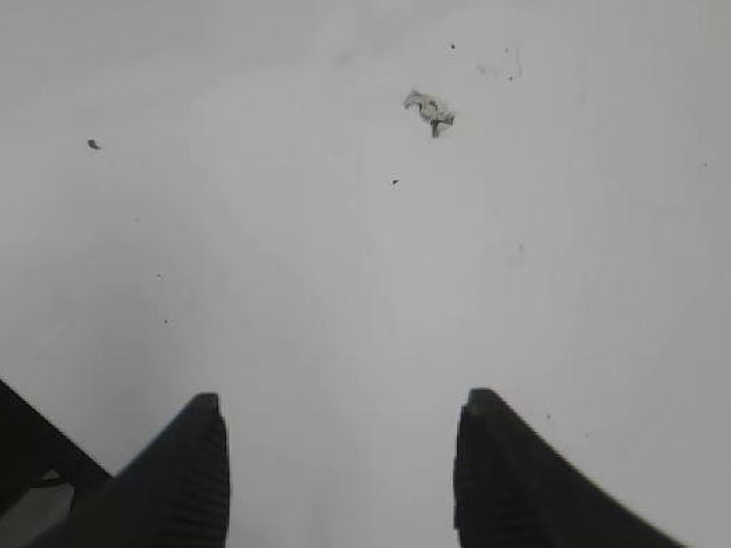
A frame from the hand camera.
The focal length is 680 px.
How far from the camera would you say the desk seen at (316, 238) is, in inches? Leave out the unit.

11.5

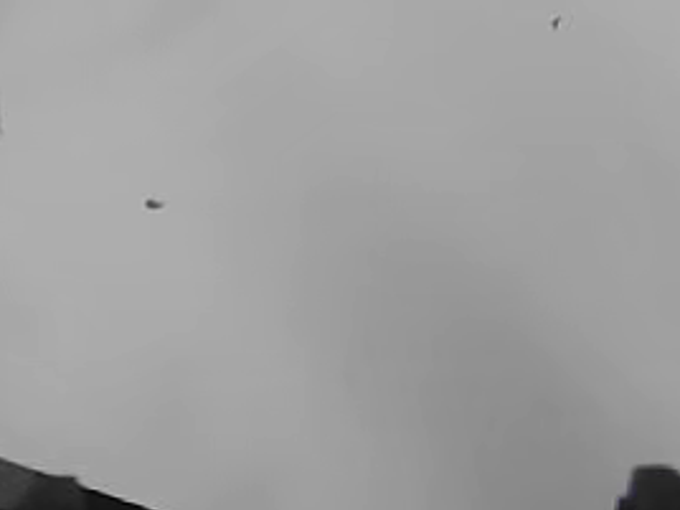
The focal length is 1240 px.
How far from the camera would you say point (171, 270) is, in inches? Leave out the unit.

14.2

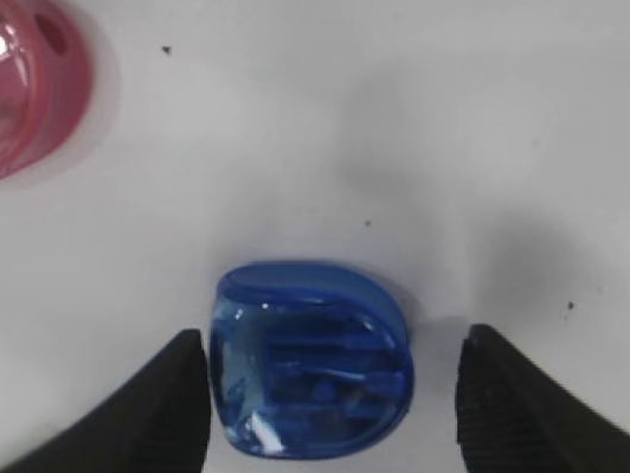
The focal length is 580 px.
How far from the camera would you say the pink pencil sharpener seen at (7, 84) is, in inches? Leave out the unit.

4.1

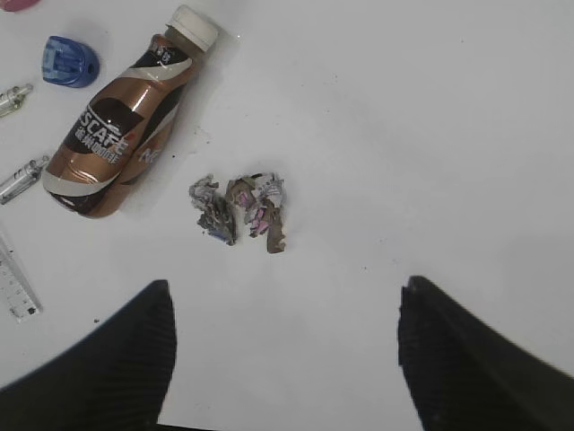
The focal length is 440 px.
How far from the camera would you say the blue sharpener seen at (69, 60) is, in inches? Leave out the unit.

13.5

